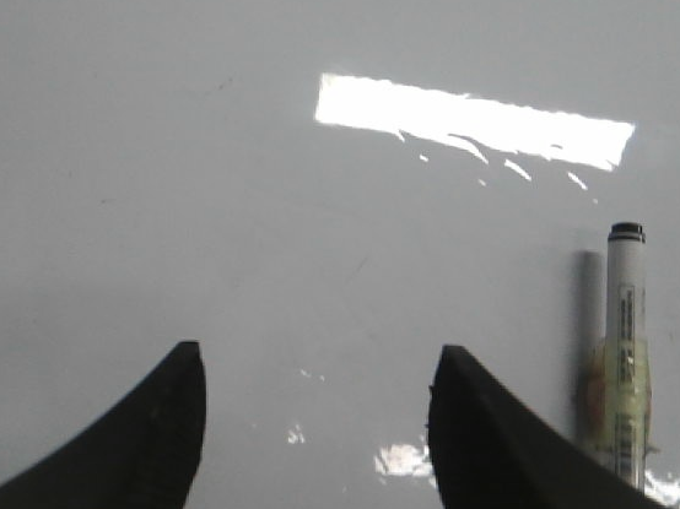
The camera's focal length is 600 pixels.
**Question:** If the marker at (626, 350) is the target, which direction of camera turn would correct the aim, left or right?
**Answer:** Right

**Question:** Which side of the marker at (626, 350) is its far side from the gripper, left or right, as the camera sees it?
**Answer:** Right

